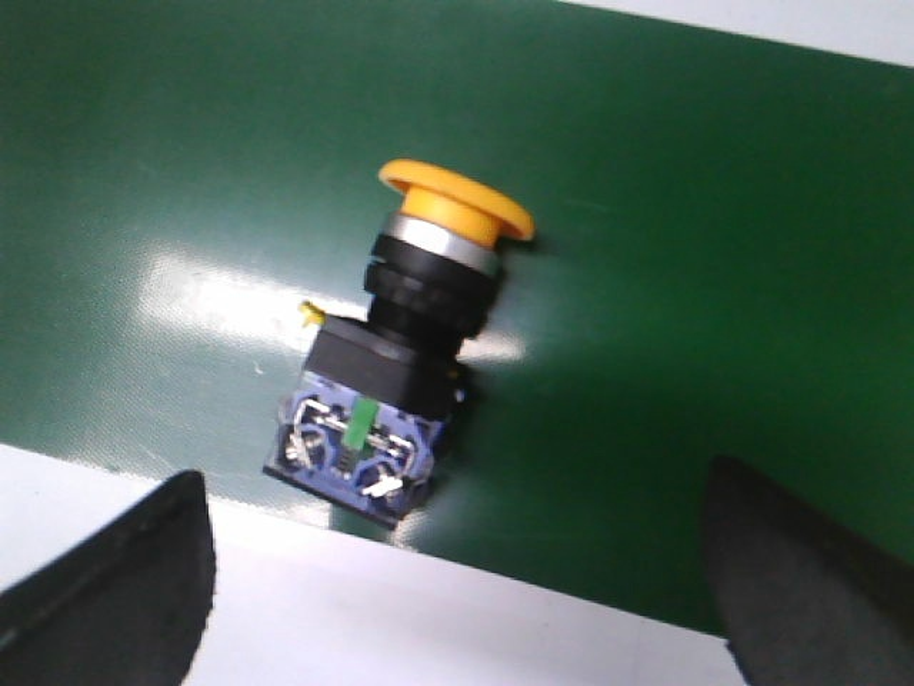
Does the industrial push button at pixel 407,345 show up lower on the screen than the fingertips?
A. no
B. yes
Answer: A.
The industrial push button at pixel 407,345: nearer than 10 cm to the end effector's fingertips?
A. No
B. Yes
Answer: B.
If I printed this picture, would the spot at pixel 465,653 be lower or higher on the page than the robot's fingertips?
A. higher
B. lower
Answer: B.
